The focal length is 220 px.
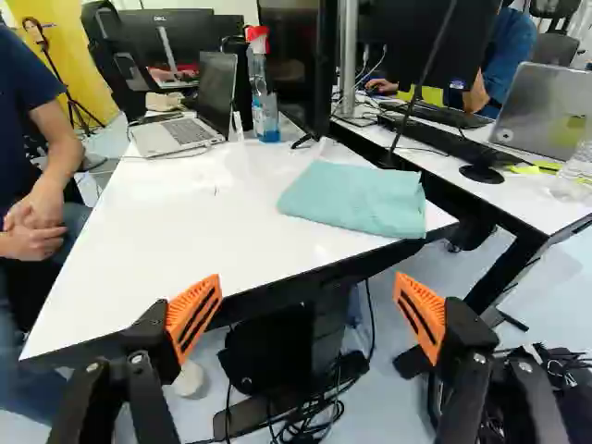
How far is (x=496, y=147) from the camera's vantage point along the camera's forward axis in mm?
633

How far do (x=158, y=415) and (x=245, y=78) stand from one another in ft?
2.58

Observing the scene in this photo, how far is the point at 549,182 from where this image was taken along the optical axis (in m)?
0.48

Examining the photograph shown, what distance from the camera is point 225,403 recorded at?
0.82m

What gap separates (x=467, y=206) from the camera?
454 millimetres

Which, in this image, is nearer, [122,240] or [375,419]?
[122,240]

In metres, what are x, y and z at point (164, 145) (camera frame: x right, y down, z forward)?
(-0.393, -0.238, 0.613)

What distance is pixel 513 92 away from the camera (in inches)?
21.00

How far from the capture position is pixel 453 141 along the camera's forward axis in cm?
61.2

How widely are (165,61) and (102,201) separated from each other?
258.9 centimetres

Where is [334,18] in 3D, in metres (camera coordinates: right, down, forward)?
(0.061, -0.437, 0.448)

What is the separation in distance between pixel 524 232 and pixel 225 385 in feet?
3.43

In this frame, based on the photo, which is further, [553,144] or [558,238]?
[553,144]

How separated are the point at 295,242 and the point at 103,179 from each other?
172.5cm

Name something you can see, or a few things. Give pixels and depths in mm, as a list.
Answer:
- red nozzle (259, 40): 543 mm
- spray bottle (269, 119): 634 mm
- table (176, 230): 355 mm
- towel (356, 199): 408 mm

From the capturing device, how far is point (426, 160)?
22.24 inches

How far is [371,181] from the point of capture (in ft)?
1.47

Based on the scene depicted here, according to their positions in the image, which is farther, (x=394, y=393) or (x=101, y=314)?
(x=394, y=393)
